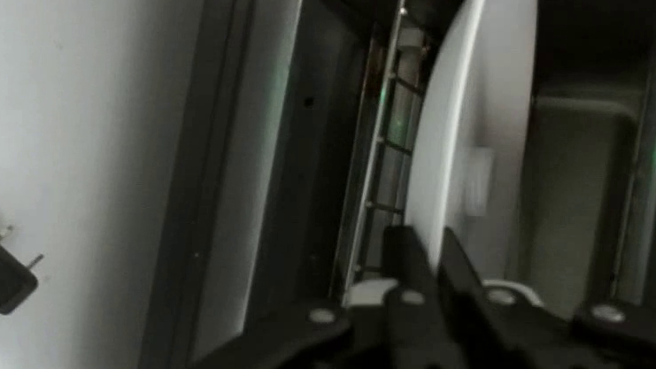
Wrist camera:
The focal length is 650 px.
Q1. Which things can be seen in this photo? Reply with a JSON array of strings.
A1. ["gripper fingers", "thin pale object with a curved edge", "metal wire rack", "light flat surface", "small black object"]

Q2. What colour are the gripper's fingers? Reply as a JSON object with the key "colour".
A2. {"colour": "black"}

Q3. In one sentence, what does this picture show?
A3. A dark gripper holds a thin, pale, curved-edged object upright in front of a metal wire rack, with a light surface off to the left.

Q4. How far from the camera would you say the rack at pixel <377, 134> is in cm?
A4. 24

